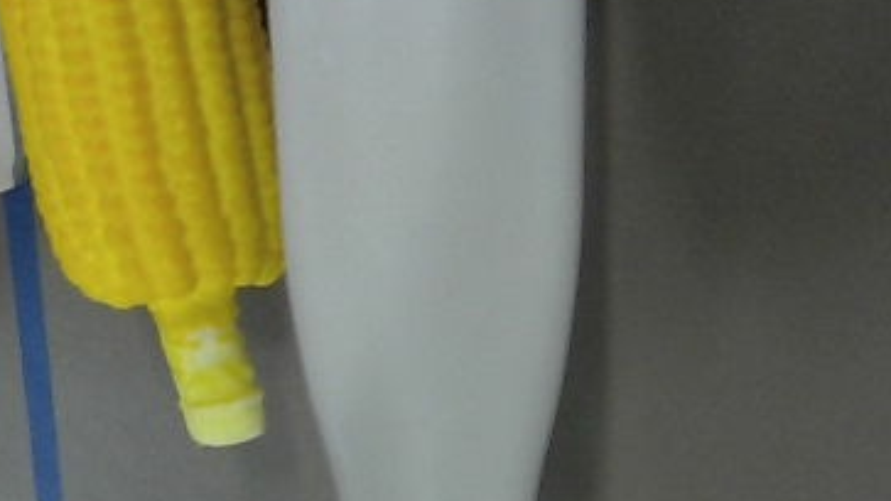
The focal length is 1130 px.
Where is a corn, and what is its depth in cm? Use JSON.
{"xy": [136, 40], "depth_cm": 19.8}
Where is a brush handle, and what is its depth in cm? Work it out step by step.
Position in the image: (433, 332)
Endpoints: (303, 356), (565, 356)
Apparent span = 565 - 303 = 262 px
True span: about 2.8 cm
Distance = focal length * true span / apparent span = 1130 * 2.8 / 262 = 12.1 cm
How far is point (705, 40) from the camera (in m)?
0.19
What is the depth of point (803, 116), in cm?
18.3
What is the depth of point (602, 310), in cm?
20.9
